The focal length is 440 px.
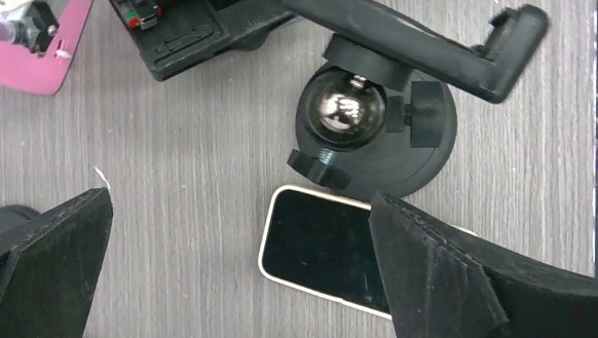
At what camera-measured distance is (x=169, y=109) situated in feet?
1.203

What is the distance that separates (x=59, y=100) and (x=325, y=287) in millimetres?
289

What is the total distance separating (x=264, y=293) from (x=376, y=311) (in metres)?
0.087

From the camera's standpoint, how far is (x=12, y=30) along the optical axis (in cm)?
20.4

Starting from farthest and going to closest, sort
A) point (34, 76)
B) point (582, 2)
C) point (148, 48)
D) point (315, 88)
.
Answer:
1. point (34, 76)
2. point (582, 2)
3. point (148, 48)
4. point (315, 88)

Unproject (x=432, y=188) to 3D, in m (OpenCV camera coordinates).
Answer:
(0.094, 0.013, 0.331)

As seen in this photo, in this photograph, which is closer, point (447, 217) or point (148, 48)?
point (148, 48)

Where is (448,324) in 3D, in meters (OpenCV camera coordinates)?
(0.031, 0.032, 0.098)

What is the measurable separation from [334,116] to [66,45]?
330mm

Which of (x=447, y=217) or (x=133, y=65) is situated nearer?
(x=447, y=217)

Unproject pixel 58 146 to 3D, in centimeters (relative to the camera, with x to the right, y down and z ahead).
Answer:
(-22.5, -2.1, 39.0)

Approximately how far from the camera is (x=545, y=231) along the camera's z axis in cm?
32.0

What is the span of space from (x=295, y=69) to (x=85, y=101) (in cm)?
19.5

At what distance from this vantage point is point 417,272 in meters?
0.113

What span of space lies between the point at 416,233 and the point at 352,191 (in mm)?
217

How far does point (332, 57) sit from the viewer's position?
0.432 feet

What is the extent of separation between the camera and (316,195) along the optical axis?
33.8 centimetres

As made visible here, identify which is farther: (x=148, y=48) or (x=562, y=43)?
(x=562, y=43)

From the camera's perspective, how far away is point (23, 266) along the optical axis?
85mm

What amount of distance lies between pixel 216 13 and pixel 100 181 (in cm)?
21.4

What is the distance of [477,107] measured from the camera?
1.058ft

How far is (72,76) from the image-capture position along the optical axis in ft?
1.257

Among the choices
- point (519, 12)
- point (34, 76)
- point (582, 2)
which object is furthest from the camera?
point (34, 76)
